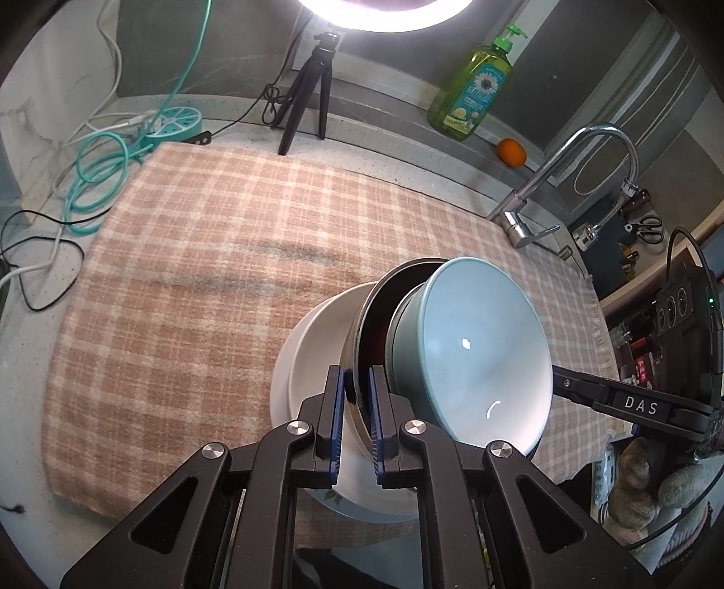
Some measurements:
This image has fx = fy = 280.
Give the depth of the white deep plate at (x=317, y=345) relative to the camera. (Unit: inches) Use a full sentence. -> In camera coordinates, the white deep plate at (x=317, y=345) has a depth of 7.3 in.
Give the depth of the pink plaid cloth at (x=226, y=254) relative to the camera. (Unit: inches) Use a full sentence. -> In camera coordinates, the pink plaid cloth at (x=226, y=254) has a depth of 9.6 in.
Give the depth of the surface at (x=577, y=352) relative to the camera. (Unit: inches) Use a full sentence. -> In camera coordinates, the surface at (x=577, y=352) has a depth of 15.4 in.
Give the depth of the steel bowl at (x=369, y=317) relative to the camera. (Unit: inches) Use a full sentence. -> In camera coordinates, the steel bowl at (x=369, y=317) has a depth of 5.3 in.
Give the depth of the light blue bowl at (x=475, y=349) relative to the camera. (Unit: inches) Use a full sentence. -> In camera coordinates, the light blue bowl at (x=475, y=349) has a depth of 5.4 in.
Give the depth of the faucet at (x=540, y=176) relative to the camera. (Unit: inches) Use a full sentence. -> In camera coordinates, the faucet at (x=540, y=176) has a depth of 14.0 in.
